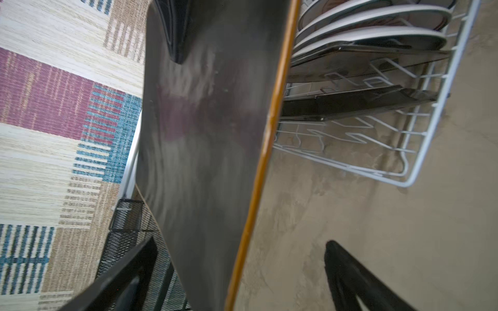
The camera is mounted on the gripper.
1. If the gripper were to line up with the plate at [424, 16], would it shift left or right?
right
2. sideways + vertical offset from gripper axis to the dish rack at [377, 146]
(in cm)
23.6 centimeters to the right and 4.0 centimeters down
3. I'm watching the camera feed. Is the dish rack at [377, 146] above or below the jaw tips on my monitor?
above
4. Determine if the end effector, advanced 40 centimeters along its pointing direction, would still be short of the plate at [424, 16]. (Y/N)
N
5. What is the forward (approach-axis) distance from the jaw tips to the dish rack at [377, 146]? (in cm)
around 20.8 centimeters
